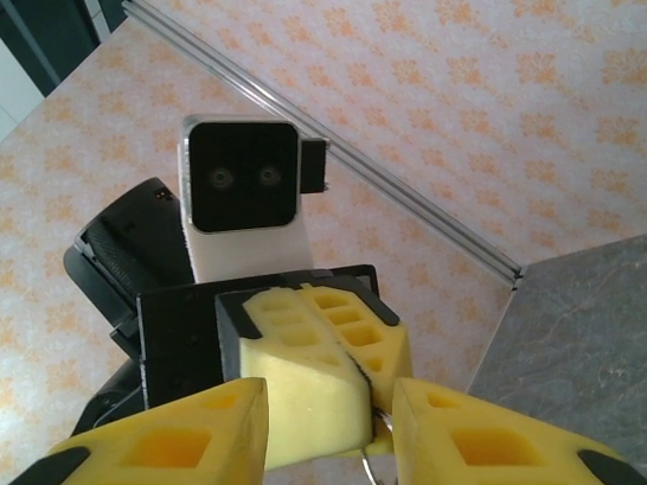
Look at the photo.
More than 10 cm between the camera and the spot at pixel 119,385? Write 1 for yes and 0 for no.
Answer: 1
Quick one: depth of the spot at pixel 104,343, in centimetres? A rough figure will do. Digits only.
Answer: 79
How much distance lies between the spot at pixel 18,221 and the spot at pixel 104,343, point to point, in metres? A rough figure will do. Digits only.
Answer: 0.26
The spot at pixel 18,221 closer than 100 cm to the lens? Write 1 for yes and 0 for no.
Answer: 1
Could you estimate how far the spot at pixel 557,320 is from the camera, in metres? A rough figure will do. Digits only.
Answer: 0.71
